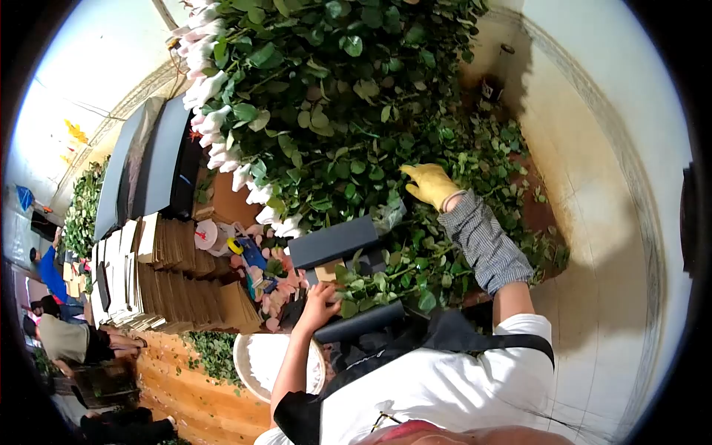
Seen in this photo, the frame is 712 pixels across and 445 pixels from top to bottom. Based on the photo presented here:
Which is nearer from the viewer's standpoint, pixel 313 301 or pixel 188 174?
pixel 313 301

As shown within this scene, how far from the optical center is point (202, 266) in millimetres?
589

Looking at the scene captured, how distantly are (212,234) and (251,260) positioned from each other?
166mm

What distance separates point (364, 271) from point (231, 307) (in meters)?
0.455

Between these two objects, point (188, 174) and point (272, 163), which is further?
point (188, 174)

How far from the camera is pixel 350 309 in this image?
511mm

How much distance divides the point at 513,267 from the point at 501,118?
2.861 feet

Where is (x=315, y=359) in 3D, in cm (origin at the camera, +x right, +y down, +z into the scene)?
(-19.8, 76.4, 107.9)

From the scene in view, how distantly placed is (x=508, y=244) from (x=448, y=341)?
0.781ft

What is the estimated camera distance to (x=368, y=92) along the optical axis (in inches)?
19.37

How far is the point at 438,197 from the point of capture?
0.438 metres

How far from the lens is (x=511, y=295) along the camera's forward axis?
305mm

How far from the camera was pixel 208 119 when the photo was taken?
1.174ft

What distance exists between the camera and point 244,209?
0.699 metres

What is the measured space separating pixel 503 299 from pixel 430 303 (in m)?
0.182

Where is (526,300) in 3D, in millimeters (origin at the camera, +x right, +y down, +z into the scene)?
(297, 137, 286)

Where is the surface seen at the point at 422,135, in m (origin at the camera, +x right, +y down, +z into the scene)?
(0.213, -0.256, 0.634)

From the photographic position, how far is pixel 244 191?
683mm

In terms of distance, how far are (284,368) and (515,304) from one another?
0.479 meters

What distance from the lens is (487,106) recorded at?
0.857 meters

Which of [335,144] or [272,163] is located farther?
[335,144]
